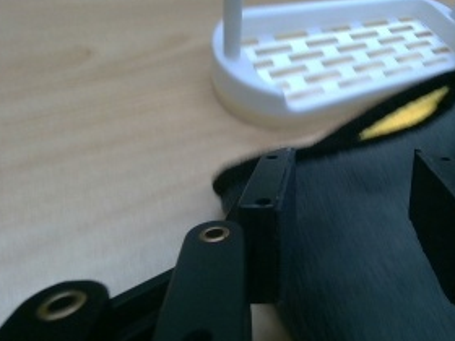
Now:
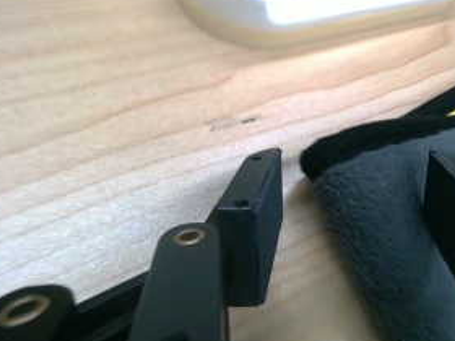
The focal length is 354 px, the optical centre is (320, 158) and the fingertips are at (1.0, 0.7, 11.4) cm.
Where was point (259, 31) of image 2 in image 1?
[279, 118]
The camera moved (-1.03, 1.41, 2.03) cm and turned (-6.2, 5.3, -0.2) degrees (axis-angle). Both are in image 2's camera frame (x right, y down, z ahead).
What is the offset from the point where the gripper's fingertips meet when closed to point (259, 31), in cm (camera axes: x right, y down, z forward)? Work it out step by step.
Match in image 1: (279, 118)
Lens distortion: small
With the camera's turn undone = (279, 118) rotated by (6.2, -5.3, 0.2) degrees = (244, 77)
Parallax in y = 77 - 31 = 46 px
Pixels from centre = 77 - 158 = -81 px
Depth = (focal length · move down - pixels from centre · move ahead) / parallax = (354 · 1.41 - (-81) · 2.03) / 46 = (499.14 - (-164.43)) / 46 = 663.57 / 46 = 14.4 cm
Right of the camera = (x - centre x) · depth / focal length = (259 - 320) · 14.4 / 354 = -2.5 cm
Down from the camera = (y - centre y) · depth / focal length = (31 - 158) · 14.4 / 354 = -5.2 cm
Offset = (right, down, depth) - fingertips = (-2.5, -5.2, 14.4) - (1.0, 0.7, 11.4) = (-3.5, -5.9, 3.0) cm
Is that point where the fingertips would close? no
